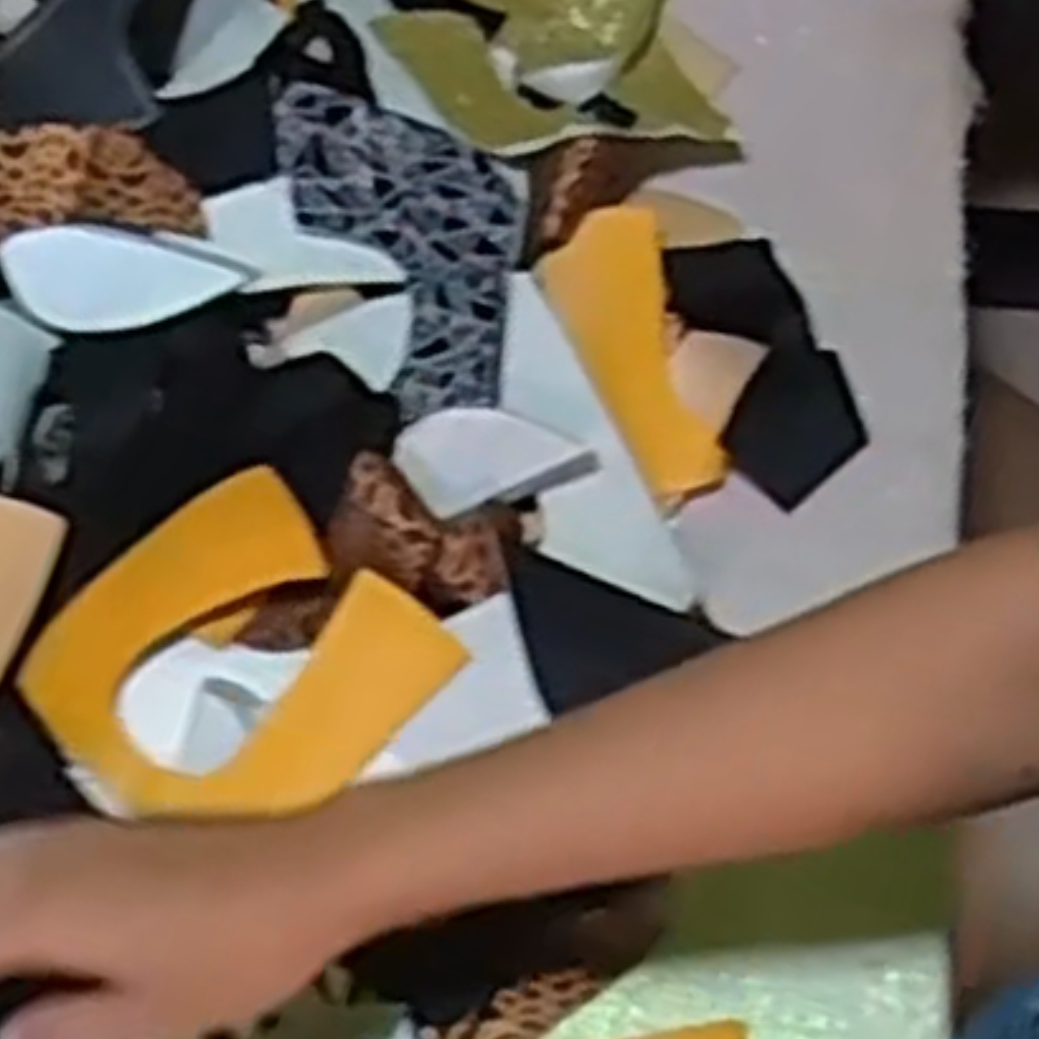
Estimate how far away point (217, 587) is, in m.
0.645
